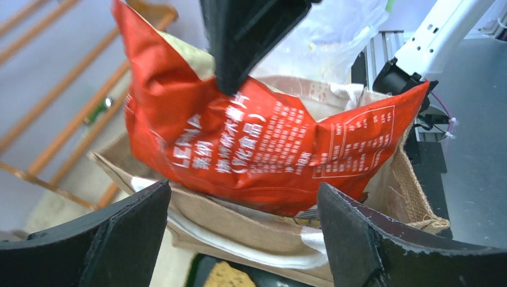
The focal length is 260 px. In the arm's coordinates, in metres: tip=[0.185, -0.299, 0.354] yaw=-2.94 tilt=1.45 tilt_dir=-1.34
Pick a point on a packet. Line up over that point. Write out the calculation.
Packet: at (263, 143)
Spot straight below the gripper: (272, 235)
Gap right in the image ≈ 0.009 m (as if seen from straight overhead; perspective puts the point's pixel left of the landing spot)
Gap up in the image ≈ 0.043 m
Image right, in the arm's axes = (cos(yaw), sin(yaw)) = (cos(-2.94), sin(-2.94)) = (-0.980, -0.200)
Image up, in the arm's axes = (-sin(yaw), cos(yaw)) = (0.200, -0.980)
Move = gap right · image right + gap up · image up = 0.009 · (-0.980, -0.200) + 0.043 · (0.200, -0.980) = (0.000, -0.044) m
Target = tip + move = (0.185, -0.299) + (0.000, -0.044) = (0.185, -0.343) m
Distance to move = √(0.000² + (-0.044)²) = 0.044 m
Lined up before the move (within 0.02 m)? 0.044 ≥ 0.02, so no
